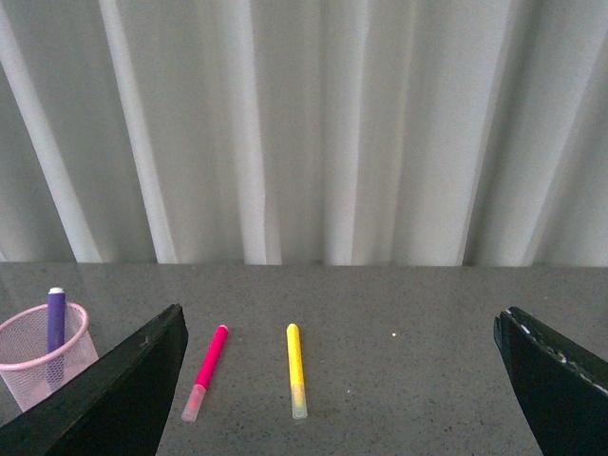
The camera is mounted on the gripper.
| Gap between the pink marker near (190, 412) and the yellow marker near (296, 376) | 0.076 meters |
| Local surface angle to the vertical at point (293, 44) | 4° |
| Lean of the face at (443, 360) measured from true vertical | 90° |
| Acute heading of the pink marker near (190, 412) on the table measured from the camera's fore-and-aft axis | 7° |
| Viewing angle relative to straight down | 63° |
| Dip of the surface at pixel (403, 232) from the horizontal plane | 85° |
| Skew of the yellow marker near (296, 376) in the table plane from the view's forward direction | 5° |
